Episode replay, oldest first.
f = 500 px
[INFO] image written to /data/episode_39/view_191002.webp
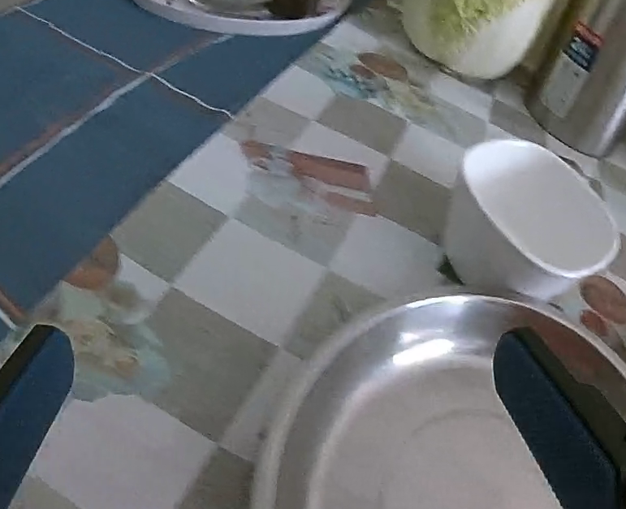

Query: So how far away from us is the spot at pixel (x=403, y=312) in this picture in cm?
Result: about 24.5cm
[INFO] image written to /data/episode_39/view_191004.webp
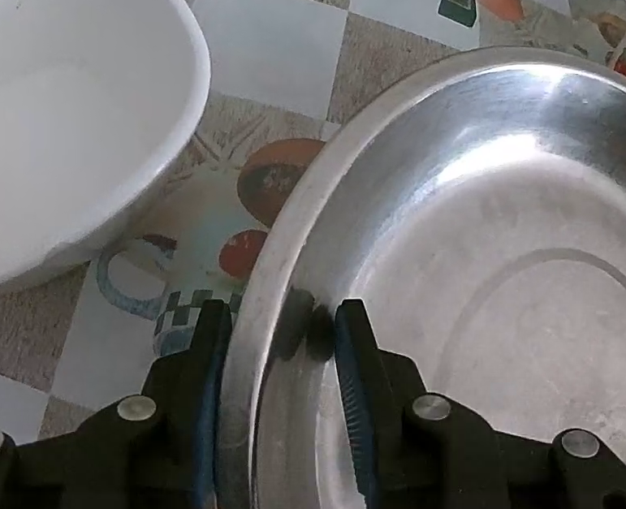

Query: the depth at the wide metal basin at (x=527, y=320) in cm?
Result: about 15.0cm
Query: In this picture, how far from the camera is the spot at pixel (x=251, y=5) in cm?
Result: about 19.3cm
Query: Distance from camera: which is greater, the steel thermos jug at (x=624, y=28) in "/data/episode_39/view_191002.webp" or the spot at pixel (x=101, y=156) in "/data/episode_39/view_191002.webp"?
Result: the steel thermos jug at (x=624, y=28) in "/data/episode_39/view_191002.webp"
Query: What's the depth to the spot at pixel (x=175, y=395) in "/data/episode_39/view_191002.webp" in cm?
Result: about 22.3cm
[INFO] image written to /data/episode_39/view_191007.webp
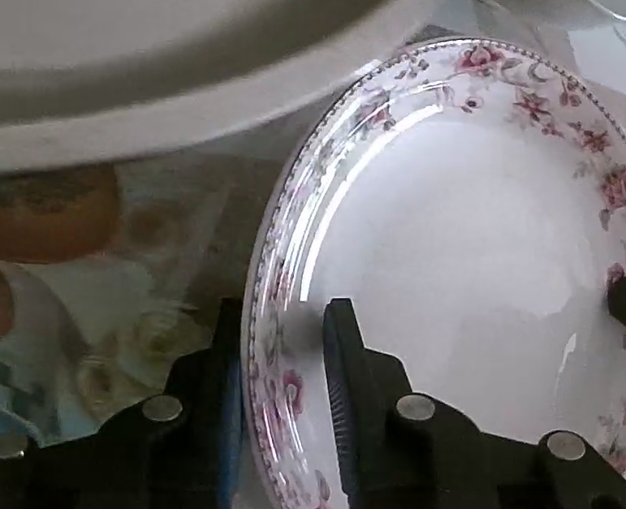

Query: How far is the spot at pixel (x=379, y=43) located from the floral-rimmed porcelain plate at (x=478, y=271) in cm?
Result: about 9.6cm
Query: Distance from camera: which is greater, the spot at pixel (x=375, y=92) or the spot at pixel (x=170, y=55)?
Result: the spot at pixel (x=375, y=92)
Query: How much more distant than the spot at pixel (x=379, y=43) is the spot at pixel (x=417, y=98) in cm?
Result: about 5.7cm
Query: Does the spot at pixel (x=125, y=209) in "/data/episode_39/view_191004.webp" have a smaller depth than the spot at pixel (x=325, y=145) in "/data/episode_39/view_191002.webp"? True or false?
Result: true
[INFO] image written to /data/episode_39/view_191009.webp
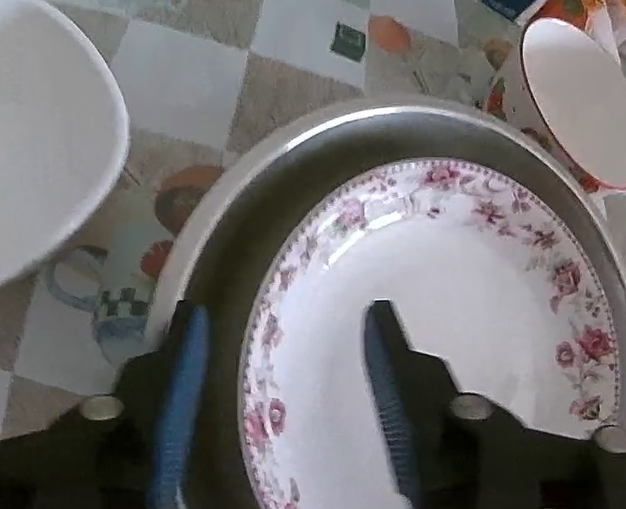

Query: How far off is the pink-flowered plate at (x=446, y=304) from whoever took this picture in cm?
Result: about 21.1cm
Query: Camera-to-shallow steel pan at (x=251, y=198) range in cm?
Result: about 16.2cm
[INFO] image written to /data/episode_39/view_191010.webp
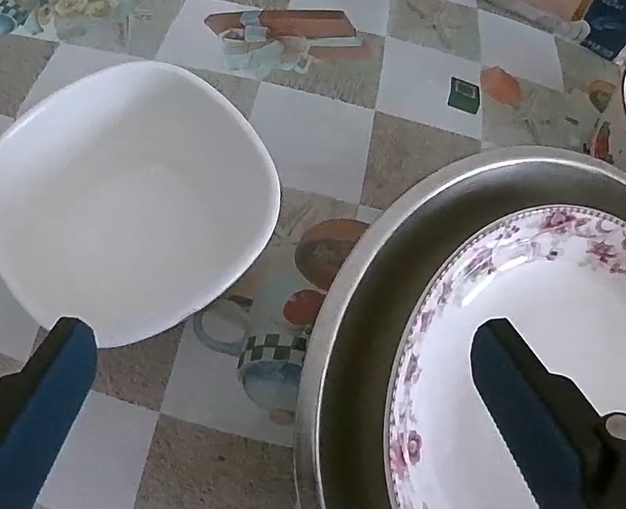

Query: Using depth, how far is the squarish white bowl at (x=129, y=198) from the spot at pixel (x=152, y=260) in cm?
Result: about 3.5cm
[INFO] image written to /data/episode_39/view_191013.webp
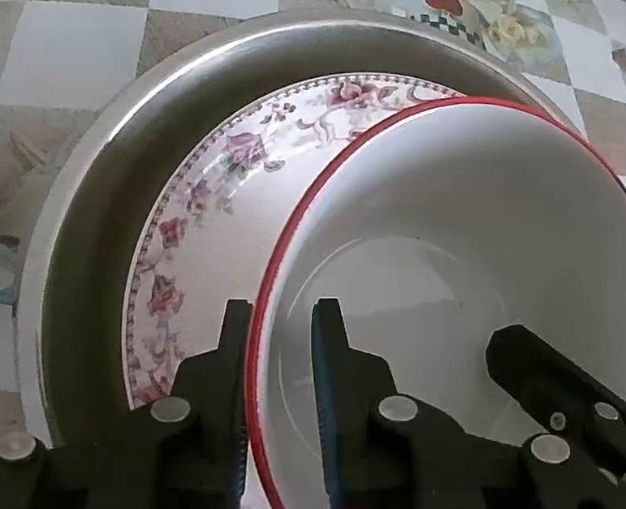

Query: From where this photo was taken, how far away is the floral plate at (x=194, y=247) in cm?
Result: about 14.9cm
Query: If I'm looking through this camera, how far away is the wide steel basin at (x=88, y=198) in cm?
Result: about 12.9cm
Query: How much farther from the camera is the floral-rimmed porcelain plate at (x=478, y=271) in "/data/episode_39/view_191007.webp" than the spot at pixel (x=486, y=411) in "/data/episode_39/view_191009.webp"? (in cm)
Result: 7.6cm
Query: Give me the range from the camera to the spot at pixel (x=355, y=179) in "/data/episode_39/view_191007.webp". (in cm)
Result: about 13.6cm
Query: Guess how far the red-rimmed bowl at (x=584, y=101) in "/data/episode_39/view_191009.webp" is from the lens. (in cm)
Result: about 28.2cm
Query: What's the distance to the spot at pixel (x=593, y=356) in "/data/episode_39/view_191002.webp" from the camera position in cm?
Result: about 25.7cm
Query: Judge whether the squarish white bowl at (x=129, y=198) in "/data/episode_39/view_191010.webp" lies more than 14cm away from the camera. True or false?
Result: true
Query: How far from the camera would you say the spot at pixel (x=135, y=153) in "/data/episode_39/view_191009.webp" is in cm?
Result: about 21.1cm
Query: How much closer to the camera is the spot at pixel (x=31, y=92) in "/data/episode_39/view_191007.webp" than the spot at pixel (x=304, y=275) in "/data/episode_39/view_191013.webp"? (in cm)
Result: 5.4cm
